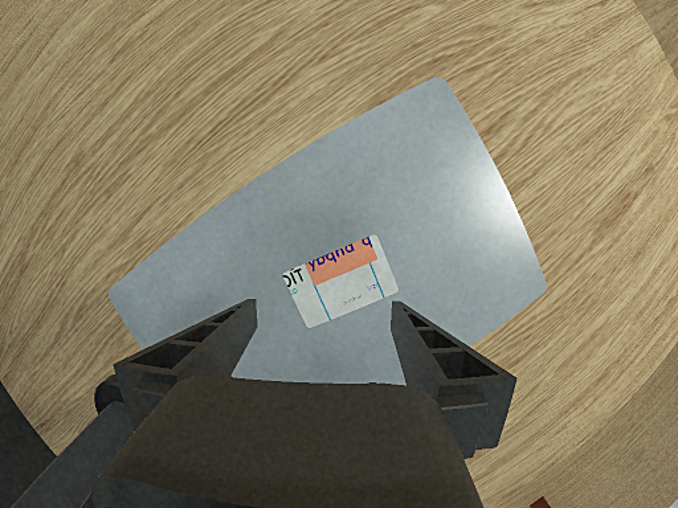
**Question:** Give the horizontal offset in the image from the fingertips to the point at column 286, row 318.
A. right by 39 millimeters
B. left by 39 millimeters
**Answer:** B

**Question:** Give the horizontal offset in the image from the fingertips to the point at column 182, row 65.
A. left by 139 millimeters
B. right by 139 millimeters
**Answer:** A

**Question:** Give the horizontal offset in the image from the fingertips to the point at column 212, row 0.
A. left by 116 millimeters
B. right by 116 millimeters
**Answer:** A

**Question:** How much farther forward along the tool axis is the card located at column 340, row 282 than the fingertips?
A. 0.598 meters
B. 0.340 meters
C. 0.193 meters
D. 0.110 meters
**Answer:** D

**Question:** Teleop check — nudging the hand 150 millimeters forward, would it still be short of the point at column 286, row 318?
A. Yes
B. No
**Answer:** B

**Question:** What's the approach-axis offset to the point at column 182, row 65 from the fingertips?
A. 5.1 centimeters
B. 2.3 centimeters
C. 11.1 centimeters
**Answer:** C

